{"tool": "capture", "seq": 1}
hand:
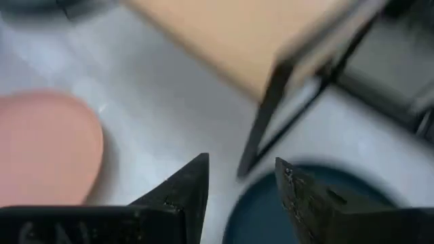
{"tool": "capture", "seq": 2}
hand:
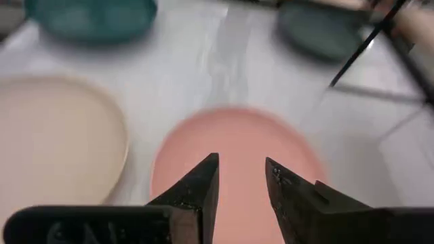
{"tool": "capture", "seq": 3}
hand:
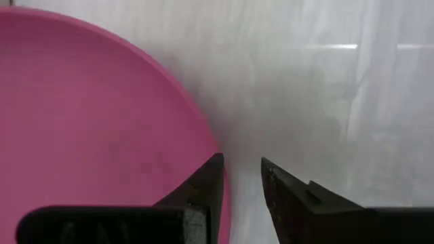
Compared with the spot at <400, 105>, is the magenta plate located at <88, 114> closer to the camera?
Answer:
no
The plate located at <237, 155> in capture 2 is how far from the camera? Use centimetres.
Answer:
26.9 cm
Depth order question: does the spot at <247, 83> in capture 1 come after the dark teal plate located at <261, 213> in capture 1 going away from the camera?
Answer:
no
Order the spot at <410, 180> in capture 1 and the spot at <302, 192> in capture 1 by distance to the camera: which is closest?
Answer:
the spot at <302, 192> in capture 1
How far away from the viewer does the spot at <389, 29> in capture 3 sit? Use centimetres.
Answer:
9.3 cm
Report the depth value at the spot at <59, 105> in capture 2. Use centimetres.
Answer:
26.7 cm
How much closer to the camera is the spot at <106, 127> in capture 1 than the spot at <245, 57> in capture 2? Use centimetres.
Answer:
12.0 cm
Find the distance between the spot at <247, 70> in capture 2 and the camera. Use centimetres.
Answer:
36.9 cm
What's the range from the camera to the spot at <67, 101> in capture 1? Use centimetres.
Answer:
26.9 cm
